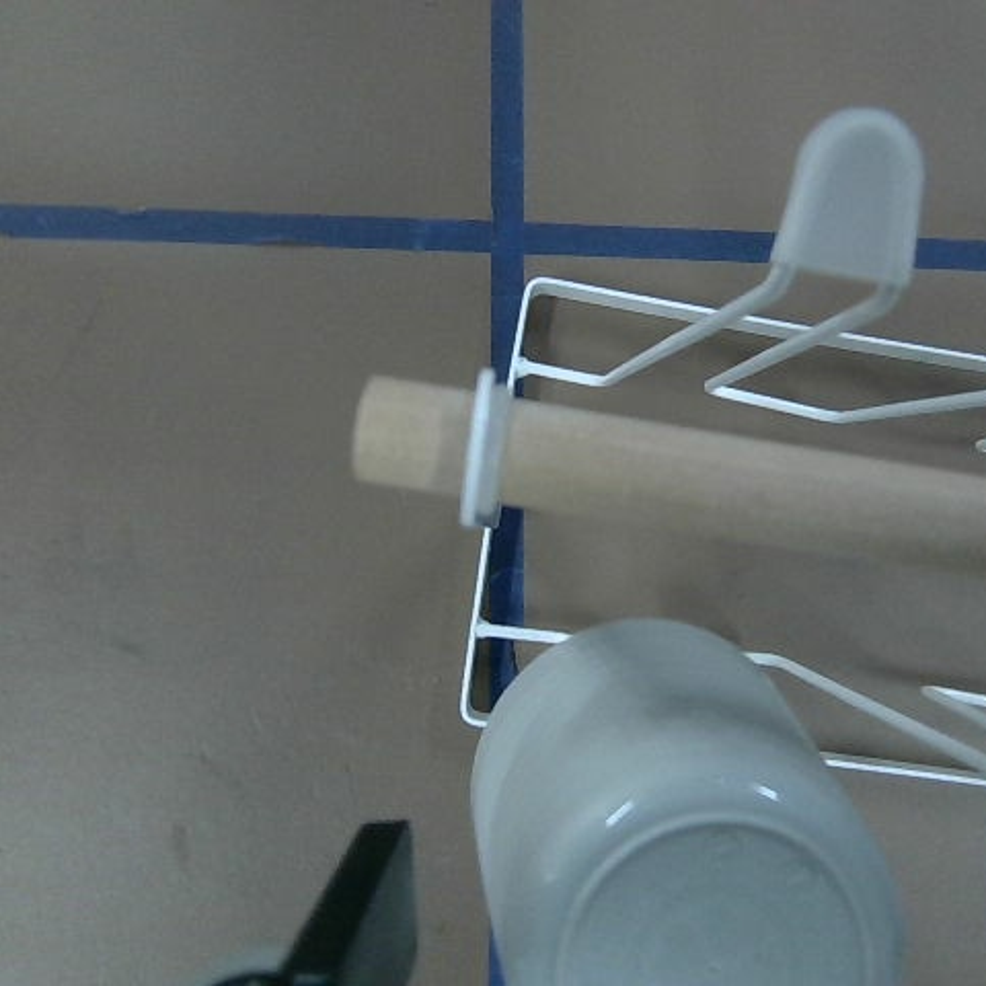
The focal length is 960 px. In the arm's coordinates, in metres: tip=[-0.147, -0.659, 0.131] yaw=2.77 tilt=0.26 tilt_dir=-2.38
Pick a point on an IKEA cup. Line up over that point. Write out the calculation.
IKEA cup: pixel (672, 835)
Going straight down, the gripper lands at: (696, 836)
Offset right in the picture ≈ -0.008 m
Offset up in the picture ≈ 0.008 m
Picture right, in the arm's axes = (cos(yaw), sin(yaw)) = (cos(2.77), sin(2.77)) = (-0.932, 0.363)
Picture up, in the arm's axes = (-sin(yaw), cos(yaw)) = (-0.363, -0.932)
Move = offset right * picture right + offset up * picture up = -0.008 * (-0.932, 0.363) + 0.008 * (-0.363, -0.932) = (0.005, -0.010) m
Goal = tip + move = (-0.147, -0.659) + (0.005, -0.010) = (-0.142, -0.669) m
Length of the move = sqrt(0.005^2 + (-0.010)^2) = 0.011 m
Lined up to begin with (within 0.02 m)? 0.011 < 0.02, so yes
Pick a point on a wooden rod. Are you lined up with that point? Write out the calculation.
Wooden rod: pixel (830, 494)
Going straight down, the gripper lands at: (696, 836)
Offset right in the picture ≈ 0.010 m
Offset up in the picture ≈ 0.052 m
Picture right, in the arm's axes = (cos(yaw), sin(yaw)) = (cos(2.77), sin(2.77)) = (-0.932, 0.363)
Picture up, in the arm's axes = (-sin(yaw), cos(yaw)) = (-0.363, -0.932)
Move = offset right * picture right + offset up * picture up = 0.010 * (-0.932, 0.363) + 0.052 * (-0.363, -0.932) = (-0.028, -0.045) m
Goal = tip + move = (-0.147, -0.659) + (-0.028, -0.045) = (-0.175, -0.704) m
Length of the move = sqrt((-0.028)^2 + (-0.045)^2) = 0.053 m
Lined up (within 0.02 m)? 0.053 >= 0.02, so no
